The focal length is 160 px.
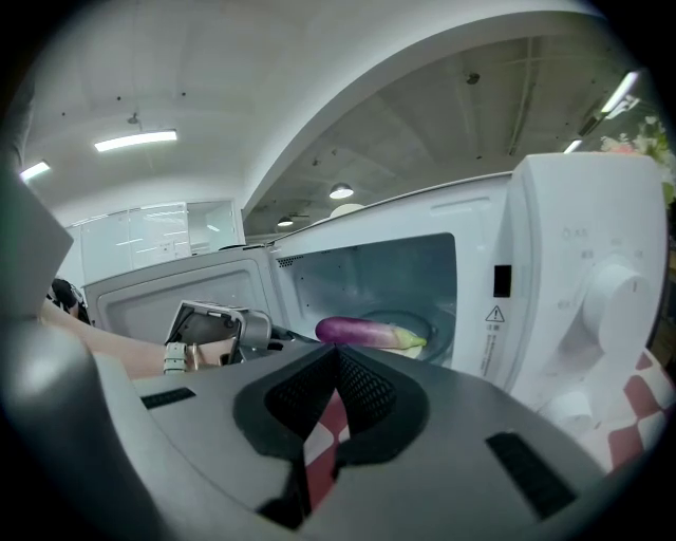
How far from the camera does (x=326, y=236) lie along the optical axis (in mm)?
182

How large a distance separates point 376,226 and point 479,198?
0.082 metres

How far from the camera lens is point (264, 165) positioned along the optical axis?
72.95 inches

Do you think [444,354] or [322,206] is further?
[322,206]

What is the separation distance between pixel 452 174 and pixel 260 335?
5453 mm

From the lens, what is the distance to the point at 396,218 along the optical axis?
122mm

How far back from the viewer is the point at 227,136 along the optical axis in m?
2.006

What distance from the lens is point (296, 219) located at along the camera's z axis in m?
5.327

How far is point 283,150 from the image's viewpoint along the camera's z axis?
56.79 inches

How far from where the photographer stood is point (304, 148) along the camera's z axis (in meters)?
1.453

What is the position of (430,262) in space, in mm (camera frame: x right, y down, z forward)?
(207, -13, 336)

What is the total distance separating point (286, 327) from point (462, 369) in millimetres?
288

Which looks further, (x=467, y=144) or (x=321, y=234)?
(x=467, y=144)

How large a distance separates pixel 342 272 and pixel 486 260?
36.8 cm

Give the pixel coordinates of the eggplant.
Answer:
(369,332)

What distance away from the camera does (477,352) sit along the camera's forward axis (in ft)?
0.312

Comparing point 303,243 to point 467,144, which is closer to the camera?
point 303,243

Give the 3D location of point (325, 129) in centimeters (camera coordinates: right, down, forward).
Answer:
(-13.0, -129.4, 120.8)
